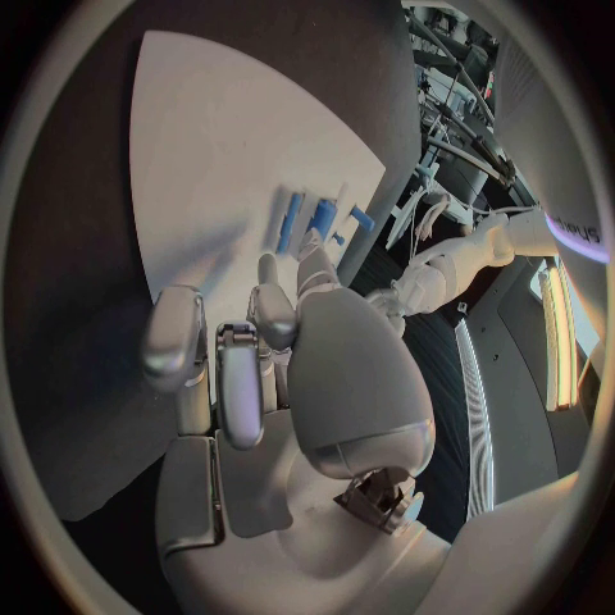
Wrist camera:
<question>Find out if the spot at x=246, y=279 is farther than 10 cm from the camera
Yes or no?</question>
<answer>Yes.</answer>
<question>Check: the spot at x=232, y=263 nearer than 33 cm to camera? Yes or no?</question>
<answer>Yes.</answer>
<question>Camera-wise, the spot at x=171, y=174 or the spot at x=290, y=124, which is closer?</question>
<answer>The spot at x=171, y=174.</answer>
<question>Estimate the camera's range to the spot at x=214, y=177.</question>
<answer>8.5 cm.</answer>
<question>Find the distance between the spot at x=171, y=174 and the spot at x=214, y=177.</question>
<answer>2.7 cm.</answer>
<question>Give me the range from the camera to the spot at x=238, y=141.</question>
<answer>8.2 cm.</answer>
